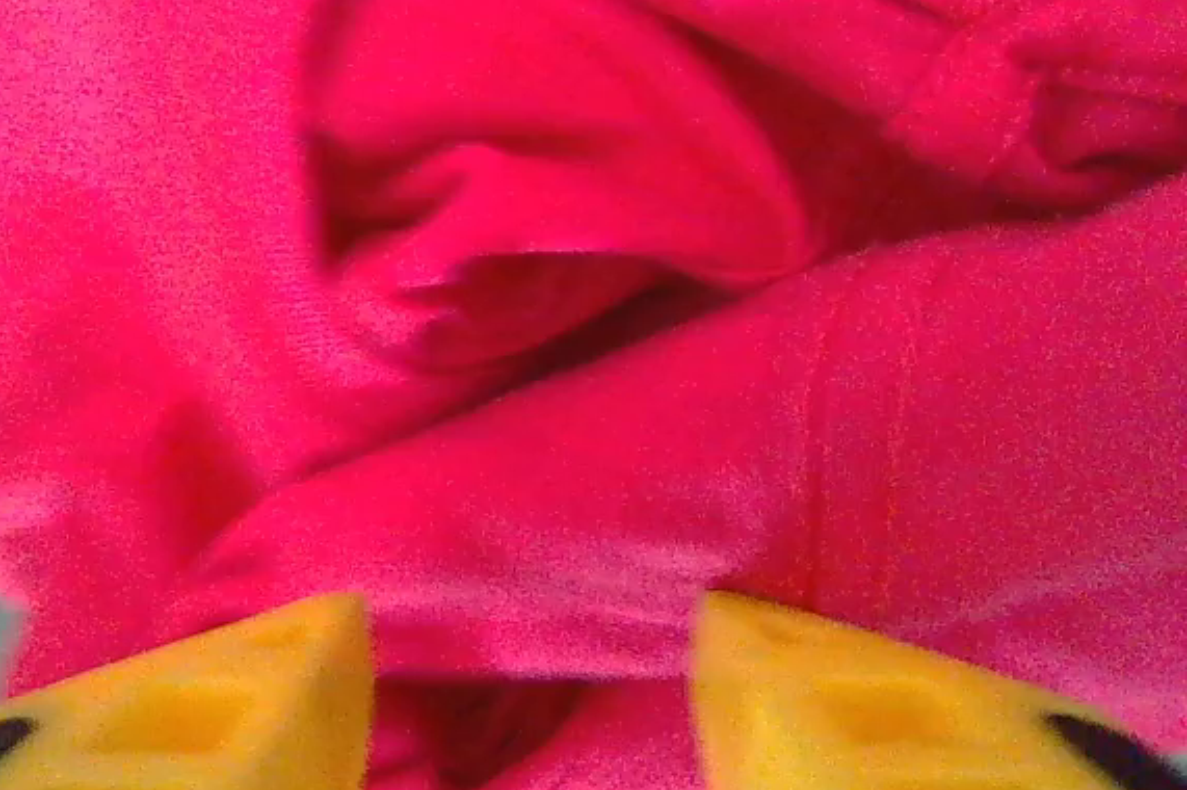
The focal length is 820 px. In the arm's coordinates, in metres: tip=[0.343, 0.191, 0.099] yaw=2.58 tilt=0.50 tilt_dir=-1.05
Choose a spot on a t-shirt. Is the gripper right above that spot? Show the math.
T-shirt: at (543, 520)
Going straight down, the gripper lands at: (553, 604)
Offset right in the picture: about -0.002 m
Offset up in the picture: about 0.012 m
Picture right, in the arm's axes = (cos(yaw), sin(yaw)) = (cos(2.58), sin(2.58)) = (-0.846, 0.533)
Picture up, in the arm's axes = (-sin(yaw), cos(yaw)) = (-0.533, -0.846)
Move = offset right * picture right + offset up * picture up = -0.002 * (-0.846, 0.533) + 0.012 * (-0.533, -0.846) = (-0.005, -0.011) m
Goal = tip + move = (0.343, 0.191) + (-0.005, -0.011) = (0.338, 0.180) m
Length of the move = sqrt((-0.005)^2 + (-0.011)^2) = 0.012 m
Lined up (within 0.02 m)? 0.012 < 0.02, so yes
